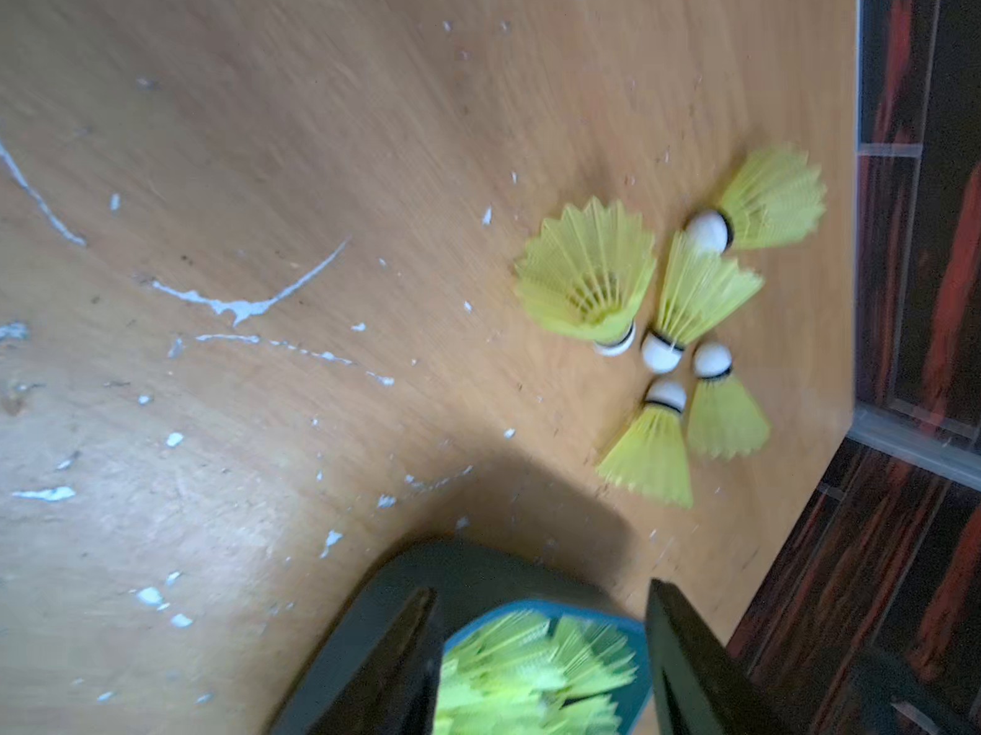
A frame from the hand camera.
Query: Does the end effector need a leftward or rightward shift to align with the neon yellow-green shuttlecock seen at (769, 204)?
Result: Right
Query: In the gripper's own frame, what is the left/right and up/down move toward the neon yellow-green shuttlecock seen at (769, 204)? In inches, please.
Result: Right: 5.9in and up: 2.1in
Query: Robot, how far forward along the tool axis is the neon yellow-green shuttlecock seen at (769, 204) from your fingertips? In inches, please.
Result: 8.6in
